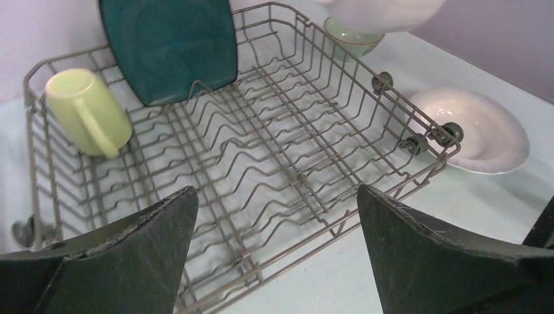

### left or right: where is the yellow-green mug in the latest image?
left

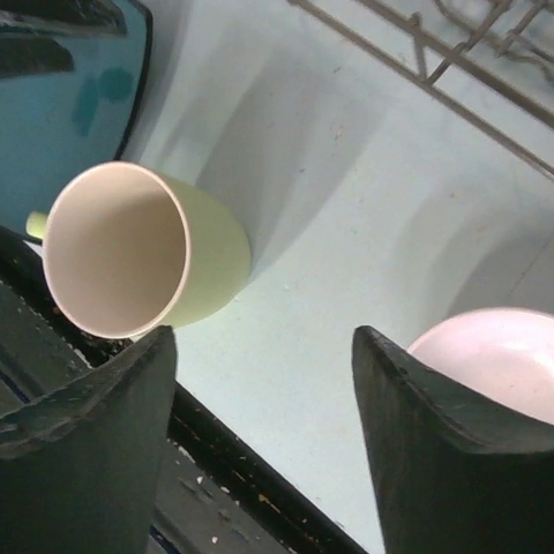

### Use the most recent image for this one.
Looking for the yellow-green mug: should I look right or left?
left

